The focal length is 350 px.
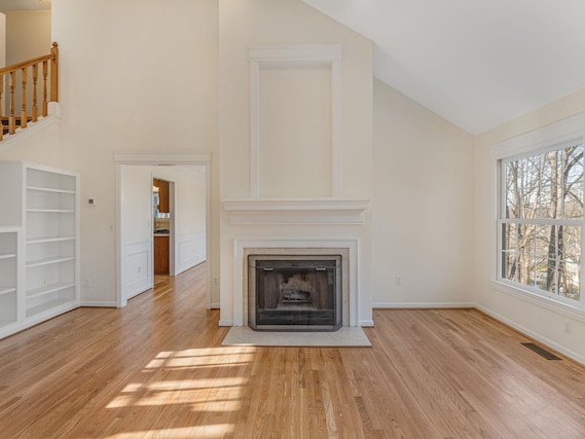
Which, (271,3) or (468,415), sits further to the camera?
(271,3)

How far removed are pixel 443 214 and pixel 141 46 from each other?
16.0 ft

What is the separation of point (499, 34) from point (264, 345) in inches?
138

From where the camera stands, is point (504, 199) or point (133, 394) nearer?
point (133, 394)

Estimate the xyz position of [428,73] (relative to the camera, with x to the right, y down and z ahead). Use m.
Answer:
(1.59, -1.71, 4.07)

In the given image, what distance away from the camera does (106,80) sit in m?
4.99

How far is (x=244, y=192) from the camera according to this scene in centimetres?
406

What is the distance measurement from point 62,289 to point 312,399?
4161 mm

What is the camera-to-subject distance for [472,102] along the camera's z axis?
411 centimetres

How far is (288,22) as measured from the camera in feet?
13.3

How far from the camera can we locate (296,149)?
4.09 meters

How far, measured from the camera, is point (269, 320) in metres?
3.95

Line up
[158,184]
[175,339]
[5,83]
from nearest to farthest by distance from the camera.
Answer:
1. [175,339]
2. [5,83]
3. [158,184]

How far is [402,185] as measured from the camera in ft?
16.0

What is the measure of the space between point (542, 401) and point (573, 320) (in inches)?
42.6

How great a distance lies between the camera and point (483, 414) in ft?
7.43

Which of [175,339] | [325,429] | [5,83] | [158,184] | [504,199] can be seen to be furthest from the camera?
[158,184]

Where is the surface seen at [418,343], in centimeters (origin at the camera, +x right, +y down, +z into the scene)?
(128, 126, 352)

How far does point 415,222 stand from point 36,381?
447 cm

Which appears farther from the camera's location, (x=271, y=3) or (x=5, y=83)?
(x=5, y=83)

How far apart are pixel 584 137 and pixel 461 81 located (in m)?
1.35

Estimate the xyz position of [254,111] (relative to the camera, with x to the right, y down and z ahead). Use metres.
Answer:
(-0.44, -1.25, 4.04)

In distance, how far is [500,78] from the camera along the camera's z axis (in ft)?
11.3
